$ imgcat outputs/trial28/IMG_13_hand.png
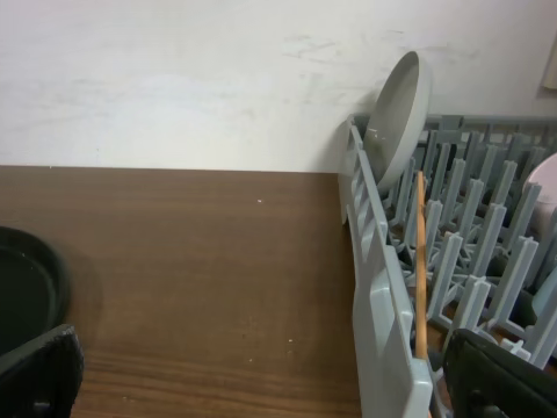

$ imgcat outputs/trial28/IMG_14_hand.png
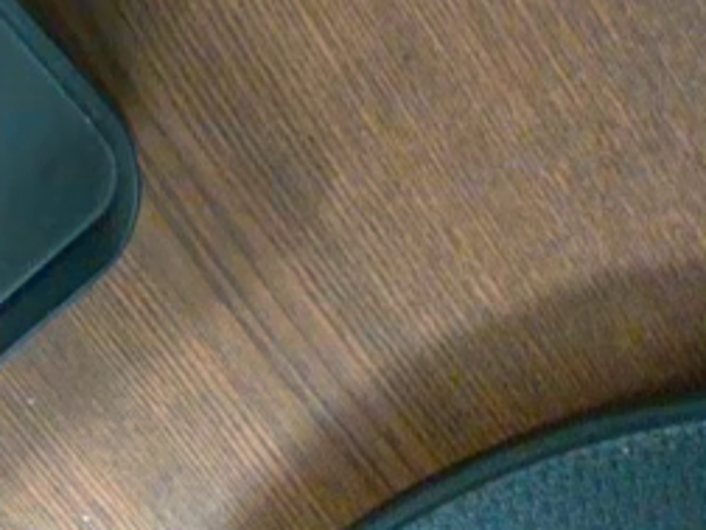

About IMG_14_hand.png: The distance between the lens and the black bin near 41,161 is 23 centimetres.
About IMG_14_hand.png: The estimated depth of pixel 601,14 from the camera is 25 centimetres.
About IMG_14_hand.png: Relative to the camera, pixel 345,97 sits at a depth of 24 centimetres.
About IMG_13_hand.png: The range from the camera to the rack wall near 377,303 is 25 centimetres.
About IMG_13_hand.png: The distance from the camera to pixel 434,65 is 53 centimetres.
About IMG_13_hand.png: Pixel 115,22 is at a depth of 52 centimetres.
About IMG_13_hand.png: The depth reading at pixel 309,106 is 57 centimetres.
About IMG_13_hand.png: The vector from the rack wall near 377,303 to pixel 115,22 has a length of 52 centimetres.
